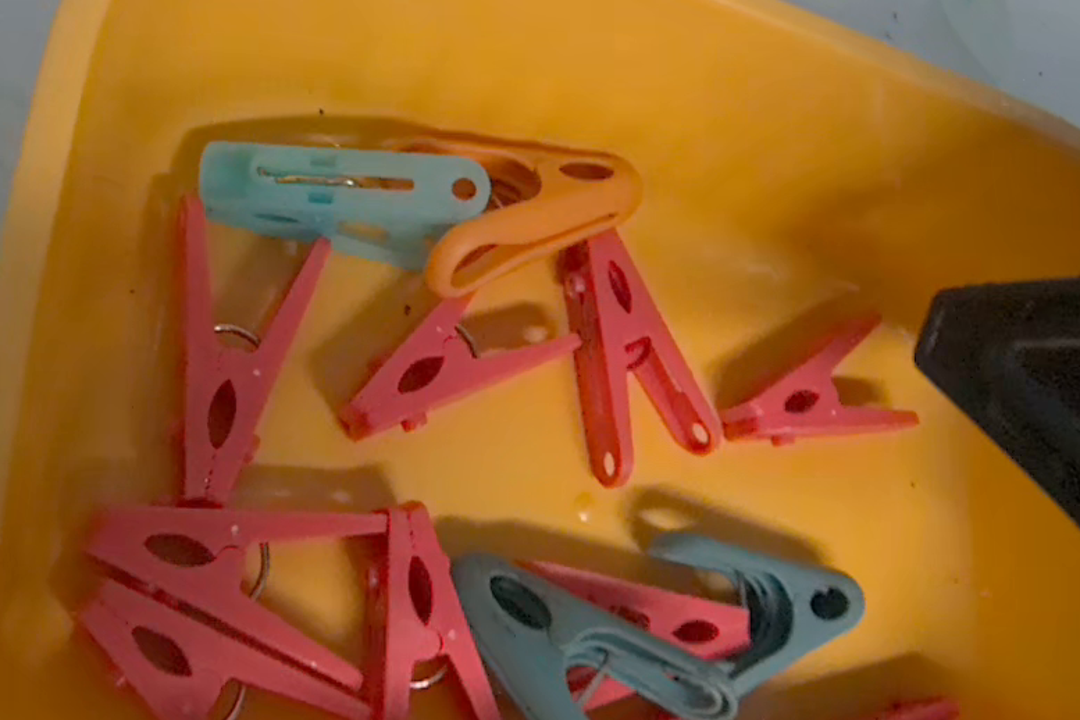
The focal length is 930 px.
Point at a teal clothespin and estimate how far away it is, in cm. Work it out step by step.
Location: (375, 205)
Edge pixels: (200, 195), (477, 216)
Span in pixels = √((477 - 200)² + (216 - 195)²) = 278 px
True span ≈ 5.6 cm
Depth = focal length · true span / span in pixels = 930 · 5.6 / 278 = 18.7 cm
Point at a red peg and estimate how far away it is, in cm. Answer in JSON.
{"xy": [228, 378], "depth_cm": 17.7}
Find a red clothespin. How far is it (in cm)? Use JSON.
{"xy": [617, 320], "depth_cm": 20.7}
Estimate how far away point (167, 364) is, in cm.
18.2
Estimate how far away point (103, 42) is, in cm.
13.8
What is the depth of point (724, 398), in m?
0.226
